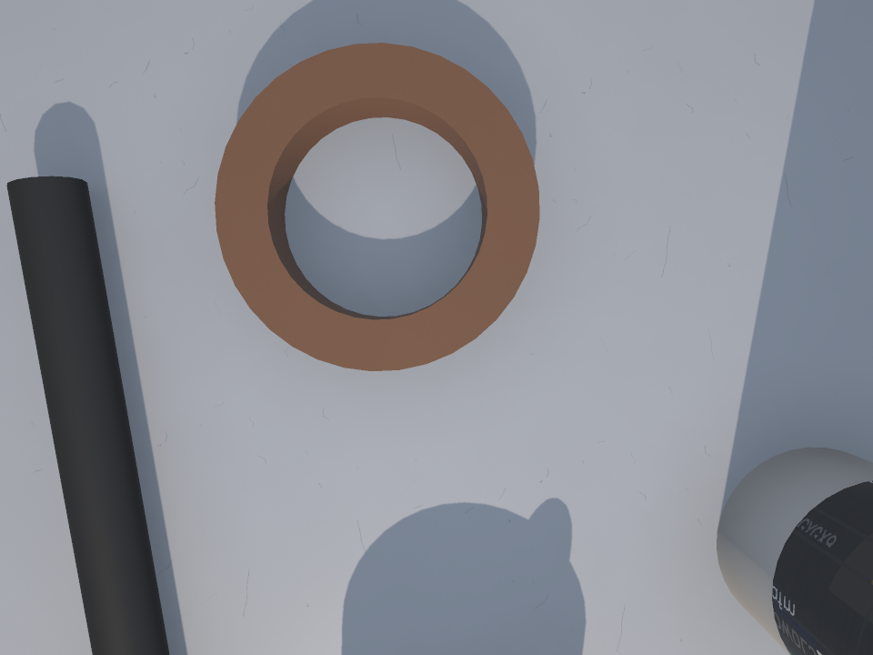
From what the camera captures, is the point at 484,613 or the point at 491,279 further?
the point at 484,613

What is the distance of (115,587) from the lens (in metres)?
0.216

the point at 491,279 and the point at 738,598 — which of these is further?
the point at 738,598

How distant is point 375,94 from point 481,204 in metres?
0.056

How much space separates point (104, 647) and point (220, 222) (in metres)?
0.158

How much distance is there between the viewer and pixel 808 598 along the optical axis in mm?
182

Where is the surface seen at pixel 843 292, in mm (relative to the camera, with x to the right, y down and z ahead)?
(158, -14, 234)

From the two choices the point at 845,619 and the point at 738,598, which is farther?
the point at 738,598

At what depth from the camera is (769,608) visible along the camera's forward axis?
20.3 cm

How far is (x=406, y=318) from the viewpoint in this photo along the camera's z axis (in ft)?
0.690

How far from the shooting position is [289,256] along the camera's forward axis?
0.226 meters

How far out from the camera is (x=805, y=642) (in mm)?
184

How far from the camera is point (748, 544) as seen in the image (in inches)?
8.55

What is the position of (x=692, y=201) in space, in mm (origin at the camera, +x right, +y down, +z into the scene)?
(98, -48, 232)

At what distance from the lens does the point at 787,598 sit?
0.630 feet

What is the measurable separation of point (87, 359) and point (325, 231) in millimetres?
96

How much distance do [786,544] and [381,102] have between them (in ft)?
0.663

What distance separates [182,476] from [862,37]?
1.021ft

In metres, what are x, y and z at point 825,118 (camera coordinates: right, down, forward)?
(0.148, -0.080, 0.230)

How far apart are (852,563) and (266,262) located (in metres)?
0.202

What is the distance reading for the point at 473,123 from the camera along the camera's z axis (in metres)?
0.206
